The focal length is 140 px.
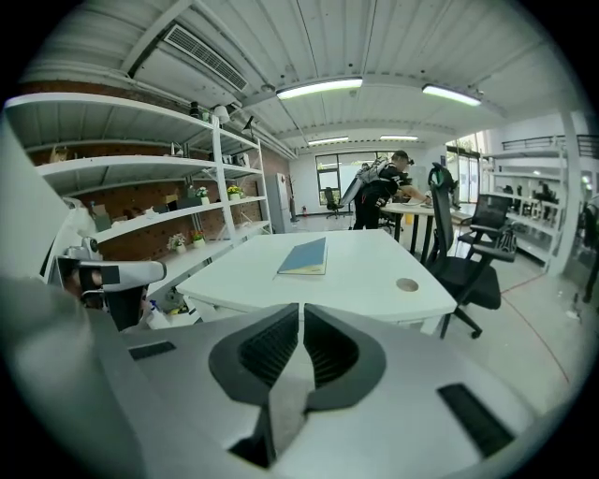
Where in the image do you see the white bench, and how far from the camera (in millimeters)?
[374,271], 375 millimeters

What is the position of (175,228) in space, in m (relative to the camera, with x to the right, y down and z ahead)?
(-1.481, -0.096, 1.350)

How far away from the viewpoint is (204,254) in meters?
1.141

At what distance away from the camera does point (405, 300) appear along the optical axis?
0.824 ft

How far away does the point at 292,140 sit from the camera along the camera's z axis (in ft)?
14.035

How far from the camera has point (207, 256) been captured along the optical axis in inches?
45.19

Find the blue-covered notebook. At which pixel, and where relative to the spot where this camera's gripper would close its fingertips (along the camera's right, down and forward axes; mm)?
(306, 256), offset (26, 16, 376)

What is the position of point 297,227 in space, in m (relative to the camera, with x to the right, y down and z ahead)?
(-0.117, -0.276, 4.264)

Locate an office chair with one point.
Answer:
(468, 271)

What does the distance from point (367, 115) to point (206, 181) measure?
3818 mm

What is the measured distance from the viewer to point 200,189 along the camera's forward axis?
1.164 meters

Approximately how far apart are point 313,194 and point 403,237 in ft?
12.140

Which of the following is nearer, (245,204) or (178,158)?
(178,158)

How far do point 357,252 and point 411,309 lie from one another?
0.992 feet

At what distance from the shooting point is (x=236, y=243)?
5.021ft

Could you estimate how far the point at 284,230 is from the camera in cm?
330.4

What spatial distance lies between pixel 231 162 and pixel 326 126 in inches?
119.32

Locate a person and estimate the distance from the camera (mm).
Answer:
[378, 191], 1542 mm

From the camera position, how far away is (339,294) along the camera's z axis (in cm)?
31.2

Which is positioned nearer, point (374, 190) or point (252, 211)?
point (374, 190)

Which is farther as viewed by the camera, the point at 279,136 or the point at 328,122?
the point at 279,136
